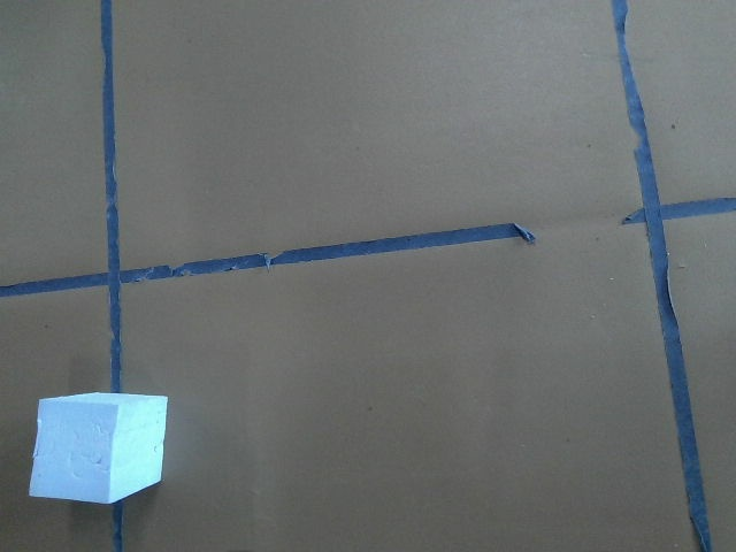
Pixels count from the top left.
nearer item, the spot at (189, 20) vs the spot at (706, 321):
The spot at (706, 321).
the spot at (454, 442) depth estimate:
0.36 m.
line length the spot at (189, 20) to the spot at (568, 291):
0.36 m.
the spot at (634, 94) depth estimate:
0.36 m.
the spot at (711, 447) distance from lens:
0.33 m.
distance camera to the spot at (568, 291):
0.35 m.
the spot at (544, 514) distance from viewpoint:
0.34 m.
